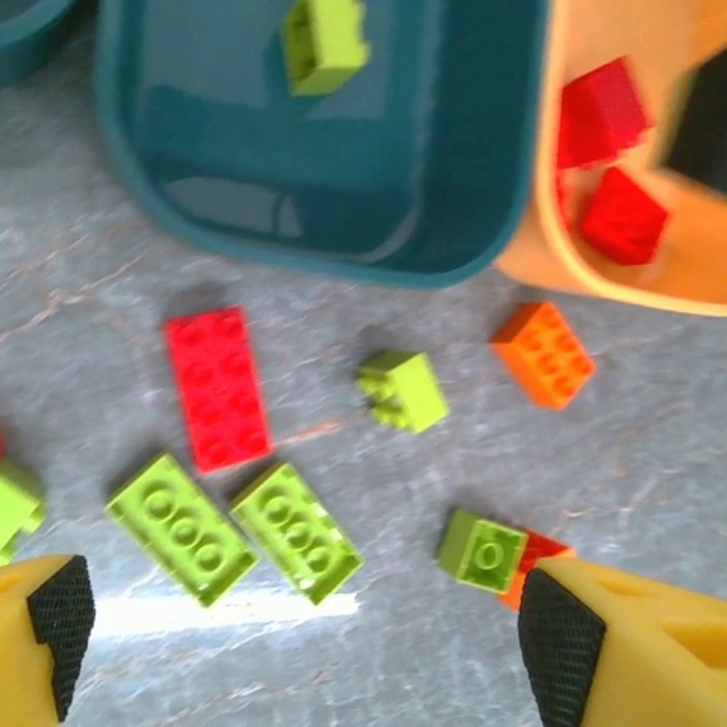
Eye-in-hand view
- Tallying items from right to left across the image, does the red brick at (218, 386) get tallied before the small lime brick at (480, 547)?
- No
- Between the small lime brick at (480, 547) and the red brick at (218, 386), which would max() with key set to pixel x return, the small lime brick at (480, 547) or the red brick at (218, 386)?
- The small lime brick
